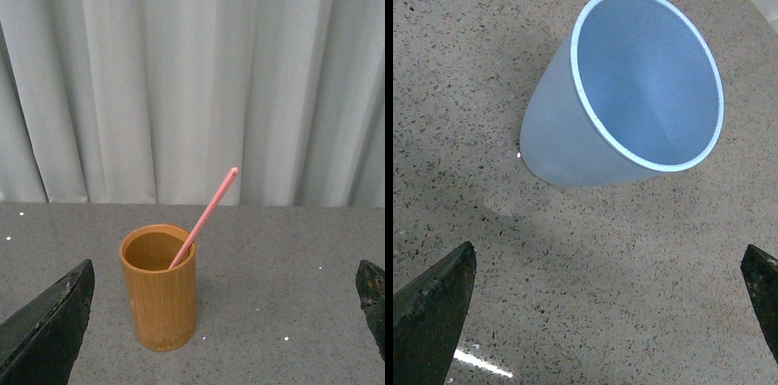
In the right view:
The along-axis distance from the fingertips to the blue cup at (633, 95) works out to 11.1 centimetres.
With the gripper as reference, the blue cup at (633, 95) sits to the right.
